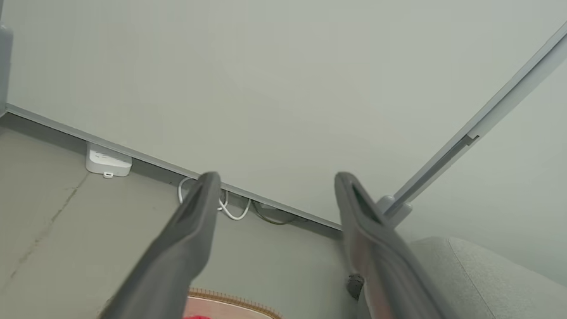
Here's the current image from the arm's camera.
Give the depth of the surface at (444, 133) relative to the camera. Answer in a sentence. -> The distance from the camera to the surface at (444, 133) is 76.2 cm.
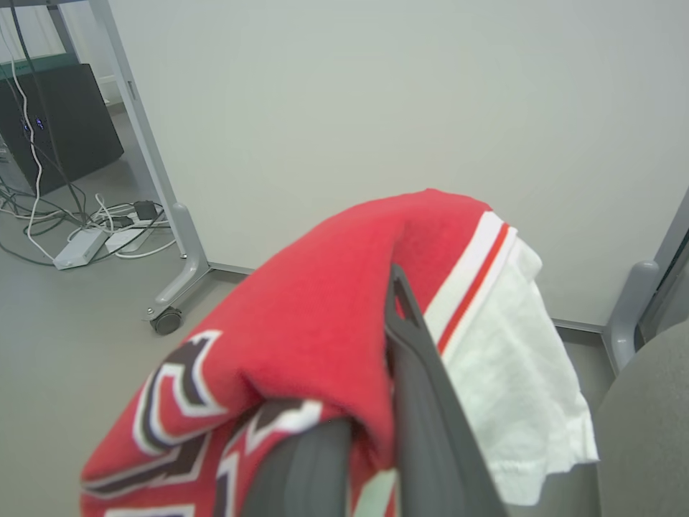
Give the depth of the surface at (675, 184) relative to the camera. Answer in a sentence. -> The distance from the camera to the surface at (675, 184) is 45.1 cm.
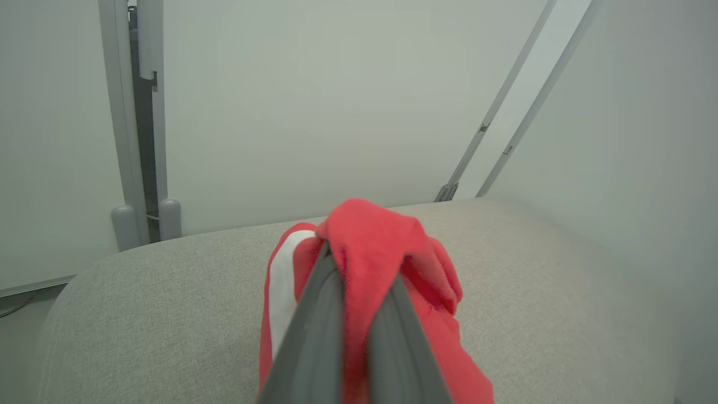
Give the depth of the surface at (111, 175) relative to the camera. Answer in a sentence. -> The distance from the camera to the surface at (111, 175) is 48.1 cm.
